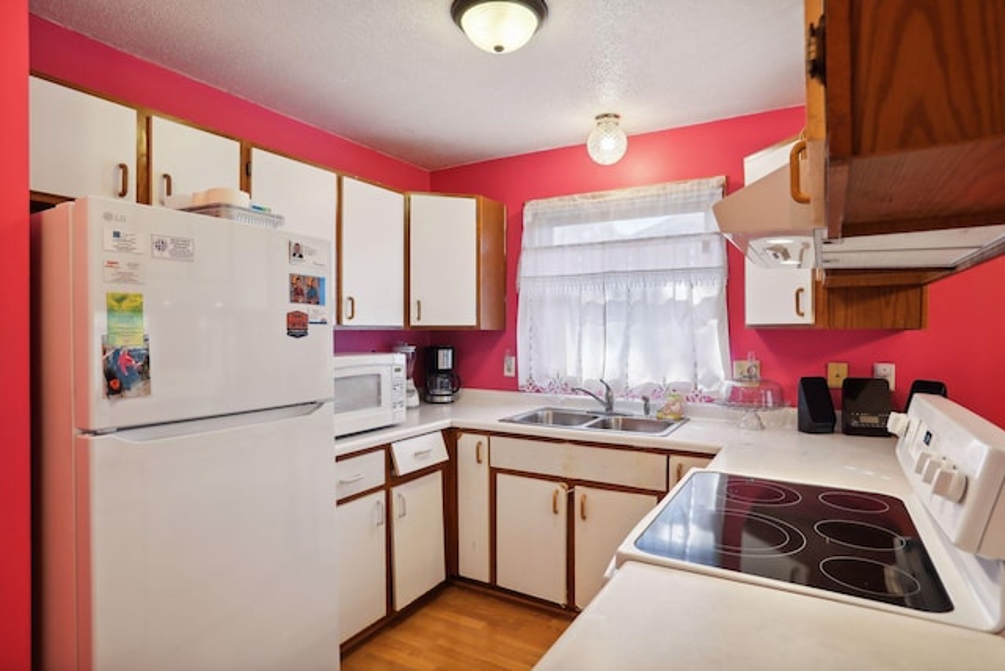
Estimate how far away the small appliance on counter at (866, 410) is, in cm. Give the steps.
Edge pixels: (866, 377), (866, 436)
True size ≈ 23.9 cm
Size in the image = 436 - 377 = 59 px
Focal length ≈ 560 px
Distance = focal length · true size / size in the image = 560 · 23.9 / 59 = 226.8 cm
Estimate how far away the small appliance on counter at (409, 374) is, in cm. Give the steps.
Edge pixels: (404, 343), (409, 408)
True size ≈ 36.3 cm
Size in the image = √((409 - 404)² + (408 - 343)²) = 65 px
Distance = focal length · true size / size in the image = 560 · 36.3 / 65 = 312.7 cm
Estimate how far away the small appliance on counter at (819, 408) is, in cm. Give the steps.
Edge pixels: (816, 376), (816, 434)
True size ≈ 24.4 cm
Size in the image = 434 - 376 = 58 px
Distance = focal length · true size / size in the image = 560 · 24.4 / 58 = 235.6 cm
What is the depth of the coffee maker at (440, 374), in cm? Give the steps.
Edge pixels: (442, 345), (442, 403)
True size ≈ 34.5 cm
Size in the image = 403 - 345 = 58 px
Distance = focal length · true size / size in the image = 560 · 34.5 / 58 = 333.1 cm
